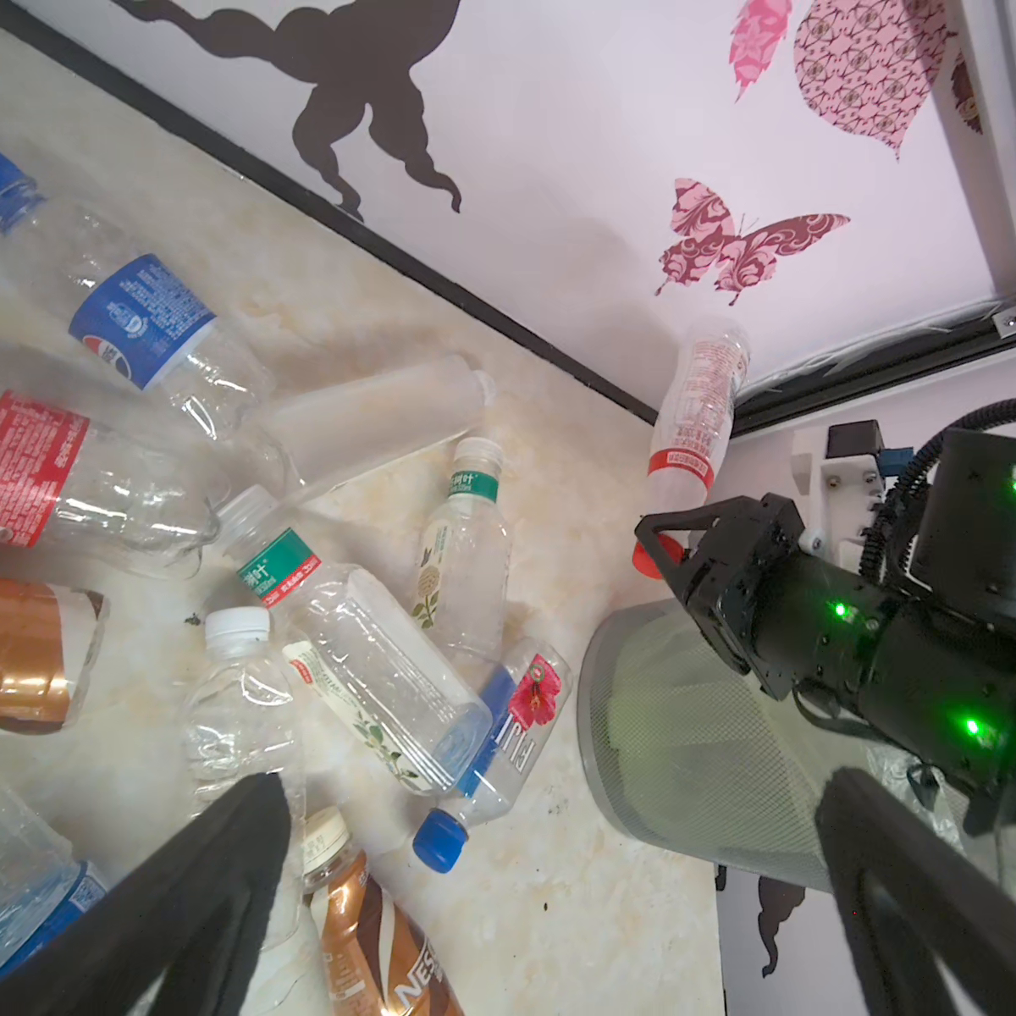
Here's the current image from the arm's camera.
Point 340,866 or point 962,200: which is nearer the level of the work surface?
Point 340,866
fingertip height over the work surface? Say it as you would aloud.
Thirty centimetres
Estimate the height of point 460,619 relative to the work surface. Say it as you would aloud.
Five centimetres
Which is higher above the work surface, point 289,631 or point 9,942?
Point 9,942
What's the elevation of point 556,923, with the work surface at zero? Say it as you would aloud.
Zero centimetres
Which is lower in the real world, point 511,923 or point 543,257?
Point 511,923
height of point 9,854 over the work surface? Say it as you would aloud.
Five centimetres
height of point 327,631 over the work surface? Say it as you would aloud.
Five centimetres
